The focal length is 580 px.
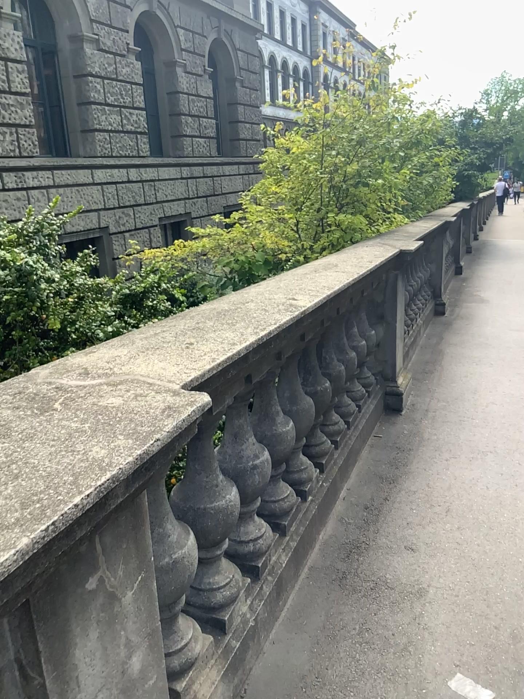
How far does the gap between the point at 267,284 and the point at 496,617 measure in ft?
4.51

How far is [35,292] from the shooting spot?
2186 mm

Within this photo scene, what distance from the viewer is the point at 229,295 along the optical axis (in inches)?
74.5

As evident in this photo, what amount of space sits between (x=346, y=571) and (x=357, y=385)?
1.24 metres

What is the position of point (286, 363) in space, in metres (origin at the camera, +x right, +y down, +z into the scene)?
(0.10, 0.08, 2.19)

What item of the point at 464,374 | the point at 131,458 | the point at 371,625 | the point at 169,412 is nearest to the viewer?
the point at 131,458

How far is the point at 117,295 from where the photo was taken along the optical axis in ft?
9.36

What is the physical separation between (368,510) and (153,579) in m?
1.70

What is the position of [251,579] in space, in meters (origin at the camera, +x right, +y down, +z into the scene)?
(-0.03, 0.74, 1.82)

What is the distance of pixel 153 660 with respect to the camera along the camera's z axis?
1.12 metres

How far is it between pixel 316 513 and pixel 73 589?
1.61m

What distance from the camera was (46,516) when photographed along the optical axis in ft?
2.13

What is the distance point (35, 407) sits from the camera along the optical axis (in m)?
0.92

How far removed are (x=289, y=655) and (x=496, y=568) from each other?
901 millimetres

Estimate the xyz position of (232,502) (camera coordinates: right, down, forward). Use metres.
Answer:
(-0.08, 0.44, 1.61)

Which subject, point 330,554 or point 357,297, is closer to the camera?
point 330,554

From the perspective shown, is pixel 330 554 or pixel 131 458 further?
pixel 330 554

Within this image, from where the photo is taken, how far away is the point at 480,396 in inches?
161

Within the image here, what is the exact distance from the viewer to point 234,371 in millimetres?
1528

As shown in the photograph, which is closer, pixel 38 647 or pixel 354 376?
pixel 38 647

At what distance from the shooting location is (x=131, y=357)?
1.17 metres

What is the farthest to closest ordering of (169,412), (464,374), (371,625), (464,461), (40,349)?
(464,374)
(464,461)
(40,349)
(371,625)
(169,412)

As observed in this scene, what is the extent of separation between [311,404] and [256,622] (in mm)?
928
